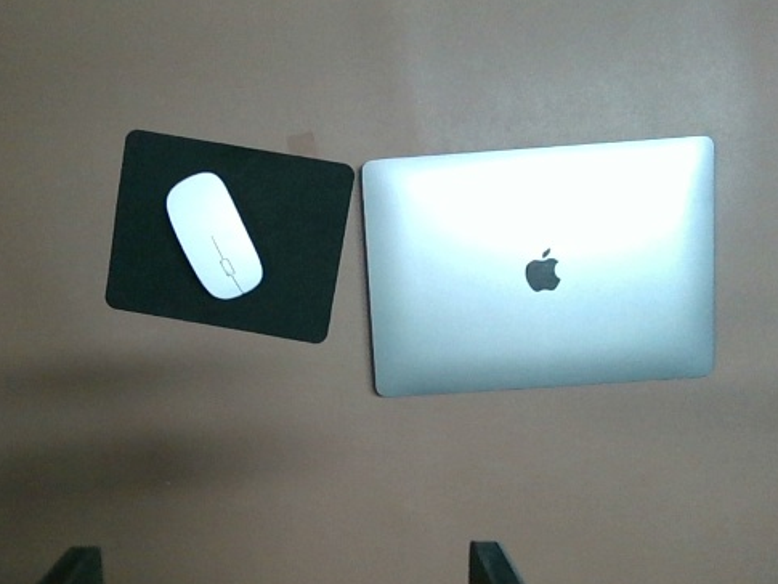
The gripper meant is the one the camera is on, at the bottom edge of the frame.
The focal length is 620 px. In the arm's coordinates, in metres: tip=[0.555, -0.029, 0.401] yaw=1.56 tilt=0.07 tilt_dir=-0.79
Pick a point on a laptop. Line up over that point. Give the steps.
Laptop: pixel (536, 267)
Going straight down, the gripper lands at: (340, 329)
Gap right in the picture ≈ 0.174 m
Gap up in the picture ≈ 0.053 m
Picture right, in the arm's axes = (cos(yaw), sin(yaw)) = (cos(1.56), sin(1.56)) = (0.011, 1.000)
Picture up, in the arm's axes = (-sin(yaw), cos(yaw)) = (-1.000, 0.011)
Move = gap right × picture right + gap up × picture up = 0.174 × (0.011, 1.000) + 0.053 × (-1.000, 0.011) = (-0.051, 0.175) m
New position = tip + move = (0.555, -0.029) + (-0.051, 0.175) = (0.504, 0.146) m
Length of the move = √((-0.051)² + 0.175²) = 0.182 m
Lined up before moving (within 0.02 m)? 0.182 ≥ 0.02, so no
